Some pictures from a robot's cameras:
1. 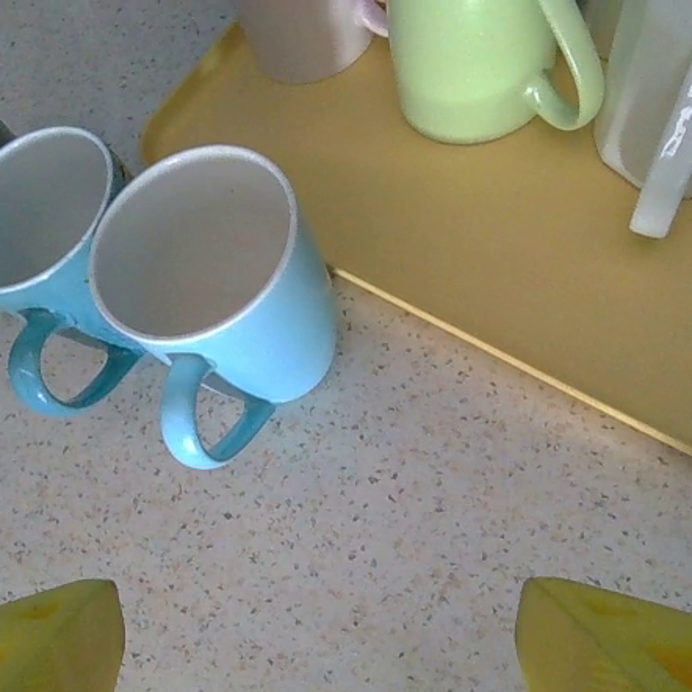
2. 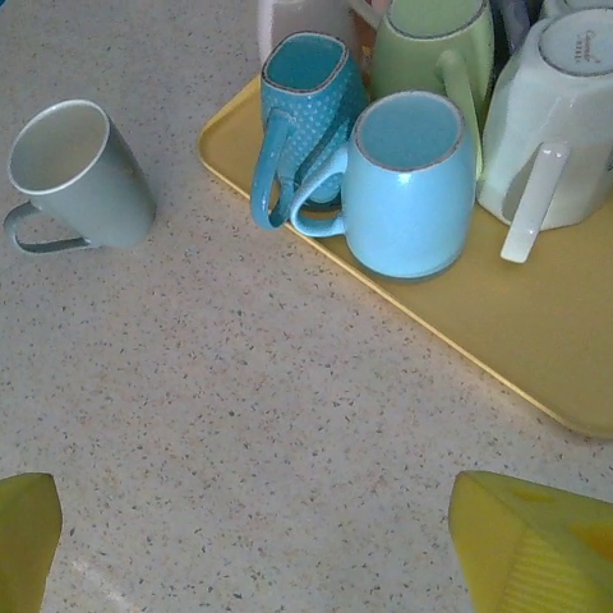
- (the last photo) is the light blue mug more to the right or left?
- Right.
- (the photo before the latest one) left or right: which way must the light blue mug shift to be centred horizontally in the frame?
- Right.
